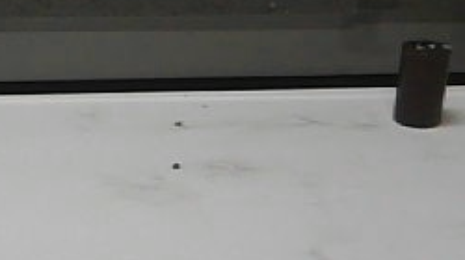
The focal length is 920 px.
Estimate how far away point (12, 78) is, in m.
0.666
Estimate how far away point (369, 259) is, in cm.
45.1
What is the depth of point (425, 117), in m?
0.586
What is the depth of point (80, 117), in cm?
62.7
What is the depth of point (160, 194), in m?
0.520
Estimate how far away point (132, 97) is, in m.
0.655
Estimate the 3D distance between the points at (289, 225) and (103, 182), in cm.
11.4
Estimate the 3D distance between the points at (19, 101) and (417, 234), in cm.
29.7
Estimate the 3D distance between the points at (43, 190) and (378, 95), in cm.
26.2
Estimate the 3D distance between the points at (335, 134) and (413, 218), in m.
0.113
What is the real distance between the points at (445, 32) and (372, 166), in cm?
16.8
